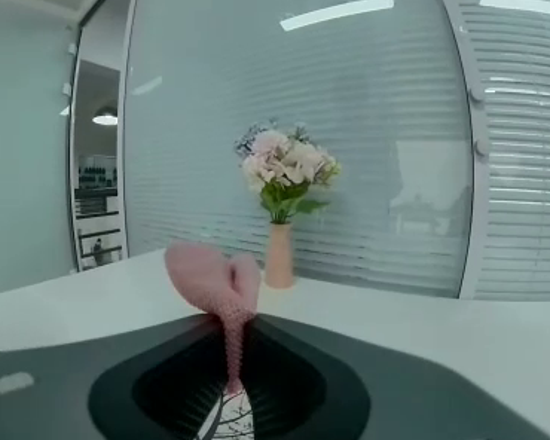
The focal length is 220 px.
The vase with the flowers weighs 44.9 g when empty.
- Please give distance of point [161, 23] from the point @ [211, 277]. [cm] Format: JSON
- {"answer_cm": 98.1}
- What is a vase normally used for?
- Holding flowers
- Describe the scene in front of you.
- A vase of pale flowers with green leaves stands on a white tabletop, in front of a glass partition with closed horizontal blinds behind it. Closer to you, a pink textured object stands up near the dark gripper at the bottom of the view. On the left, a gap by the partition shows another room with a lit ceiling lamp.
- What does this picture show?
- It shows a white table with a vase of flowers and a pink textured object near your gripper, with glass and blinds behind.
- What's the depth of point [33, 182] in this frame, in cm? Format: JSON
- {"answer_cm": 95.0}
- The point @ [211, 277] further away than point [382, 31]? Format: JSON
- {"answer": false}
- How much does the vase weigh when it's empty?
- 44.9 g
